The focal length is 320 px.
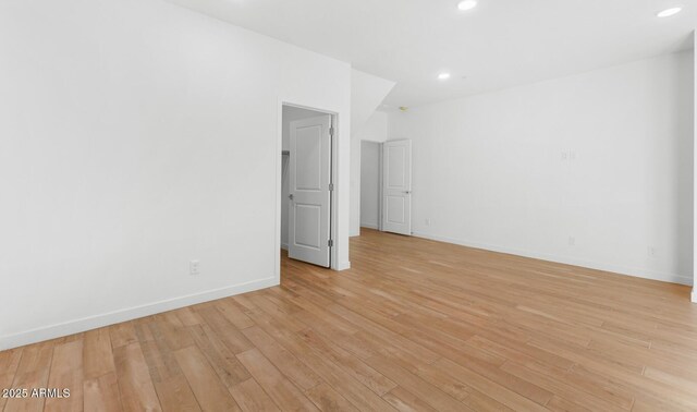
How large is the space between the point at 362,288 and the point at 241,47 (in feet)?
9.41

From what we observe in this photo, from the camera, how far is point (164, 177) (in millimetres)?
2867

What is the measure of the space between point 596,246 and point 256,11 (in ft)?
17.4

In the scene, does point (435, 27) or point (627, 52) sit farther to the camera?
point (627, 52)

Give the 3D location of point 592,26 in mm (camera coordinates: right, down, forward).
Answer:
(2513, -1842, 3285)

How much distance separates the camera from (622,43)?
3674 mm

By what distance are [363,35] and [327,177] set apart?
172 cm

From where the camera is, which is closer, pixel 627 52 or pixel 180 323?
pixel 180 323

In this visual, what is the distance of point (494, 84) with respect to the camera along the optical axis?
17.3ft

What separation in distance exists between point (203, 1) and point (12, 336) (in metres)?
2.98

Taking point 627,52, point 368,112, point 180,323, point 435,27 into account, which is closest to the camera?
point 180,323

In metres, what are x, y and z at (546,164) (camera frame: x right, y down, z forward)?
(3.15, -0.67, 5.09)

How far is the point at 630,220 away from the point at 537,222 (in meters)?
1.14

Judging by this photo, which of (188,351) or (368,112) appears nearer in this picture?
(188,351)

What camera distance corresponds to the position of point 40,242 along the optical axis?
7.67 feet

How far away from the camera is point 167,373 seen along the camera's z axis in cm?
197

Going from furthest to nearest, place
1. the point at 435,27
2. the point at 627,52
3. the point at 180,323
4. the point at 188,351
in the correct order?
1. the point at 627,52
2. the point at 435,27
3. the point at 180,323
4. the point at 188,351

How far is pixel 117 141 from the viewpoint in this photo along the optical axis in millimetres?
2621

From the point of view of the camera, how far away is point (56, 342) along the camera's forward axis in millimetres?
2340

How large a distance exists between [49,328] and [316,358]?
2.02 metres

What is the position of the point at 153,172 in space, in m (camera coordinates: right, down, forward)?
(-1.71, -0.29, 2.80)

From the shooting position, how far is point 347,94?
428 centimetres

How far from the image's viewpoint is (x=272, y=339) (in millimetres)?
2408
